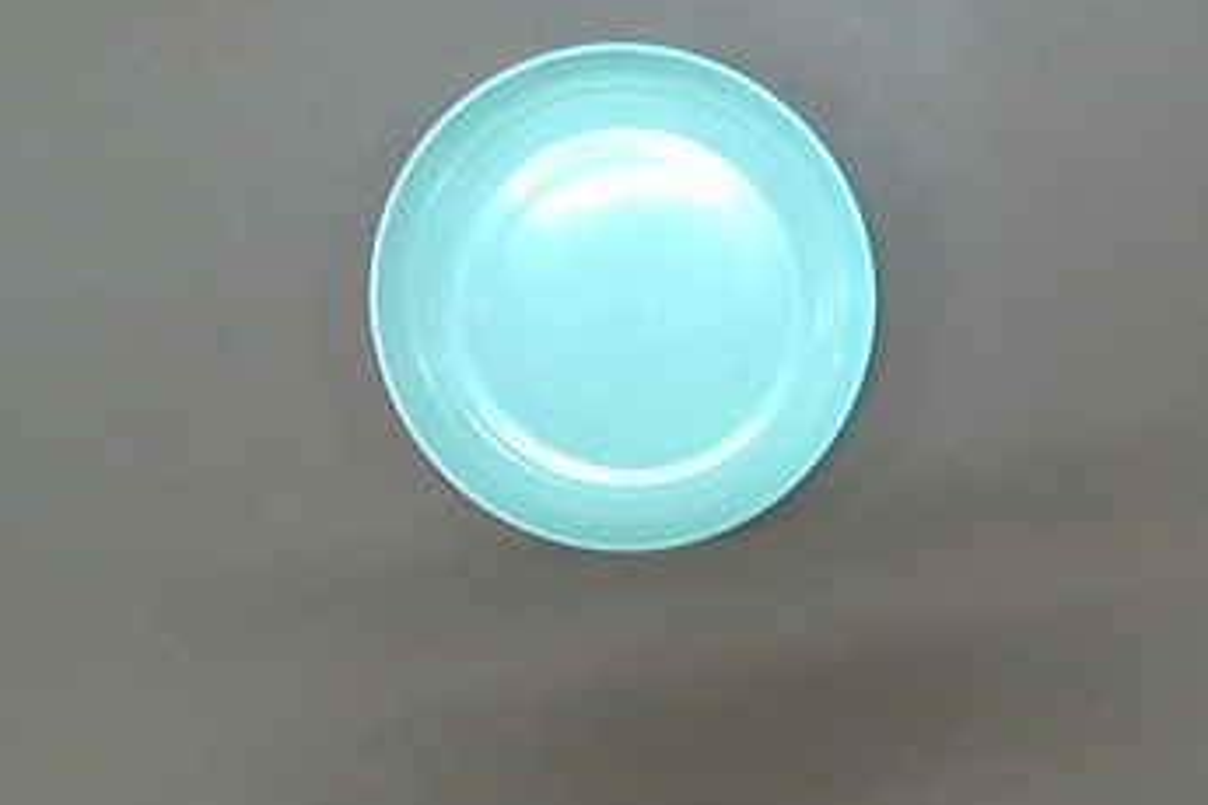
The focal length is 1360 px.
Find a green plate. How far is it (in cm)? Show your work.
Location: (625, 278)
Edge pixels: (623, 43), (623, 551)
Apparent span = 551 − 43 = 508 px
True span ≈ 19.8 cm
Distance = focal length × true span ÷ apparent span = 1360 × 19.8 ÷ 508 = 53.0 cm
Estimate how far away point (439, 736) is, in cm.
58.1
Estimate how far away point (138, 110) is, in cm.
54.3
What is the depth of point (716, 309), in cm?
54.8
